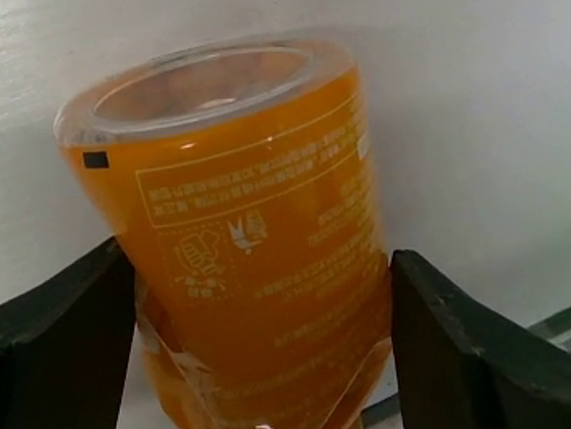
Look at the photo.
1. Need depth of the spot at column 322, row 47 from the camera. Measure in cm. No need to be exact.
15 cm.
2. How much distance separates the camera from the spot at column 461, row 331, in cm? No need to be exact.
9 cm.
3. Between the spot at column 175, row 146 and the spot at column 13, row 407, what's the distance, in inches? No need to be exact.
2 in.
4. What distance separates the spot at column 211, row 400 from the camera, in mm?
133 mm.
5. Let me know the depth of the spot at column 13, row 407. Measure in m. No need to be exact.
0.08 m.
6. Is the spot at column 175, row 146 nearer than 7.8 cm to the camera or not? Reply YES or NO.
NO.
